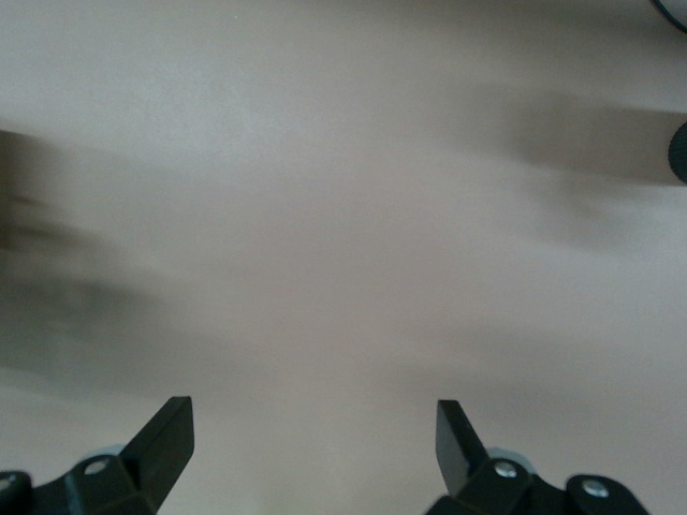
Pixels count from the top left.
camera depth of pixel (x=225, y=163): 0.591 meters
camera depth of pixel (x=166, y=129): 0.588 meters
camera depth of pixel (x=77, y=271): 0.623 meters
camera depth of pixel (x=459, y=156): 0.575 meters
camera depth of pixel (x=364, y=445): 0.639 meters
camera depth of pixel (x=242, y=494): 0.661 meters
